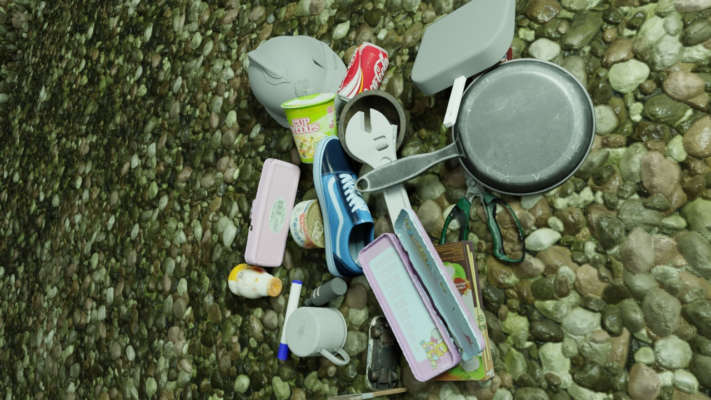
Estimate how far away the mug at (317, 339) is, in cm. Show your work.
Edges: (284, 336), (346, 336)
True size ≈ 10.3 cm
Size in pixels = 346 - 284 = 62 px
Focal length ≈ 510 px
Depth = focal length * true size / size in pixels = 510 * 10.3 / 62 = 84.7 cm
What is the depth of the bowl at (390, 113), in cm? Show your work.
Edges: (363, 91), (362, 162)
True size ≈ 11.9 cm
Size in pixels = sqrt((363 - 362)^2 + (162 - 91)^2) = 71 px
Depth = focal length * true size / size in pixels = 510 * 11.9 / 71 = 85.5 cm
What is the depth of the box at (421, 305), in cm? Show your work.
Edges: (400, 210), (474, 357)
True size ≈ 22.8 cm
Size in pixels = sqrt((474 - 400)^2 + (357 - 210)^2) = 165 px
Depth = focal length * true size / size in pixels = 510 * 22.8 / 165 = 70.5 cm
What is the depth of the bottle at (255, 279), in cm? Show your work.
Edges: (228, 276), (281, 289)
True size ≈ 10.5 cm
Size in pixels = sqrt((281 - 228)^2 + (289 - 276)^2) = 55 px
Depth = focal length * true size / size in pixels = 510 * 10.5 / 55 = 97.4 cm
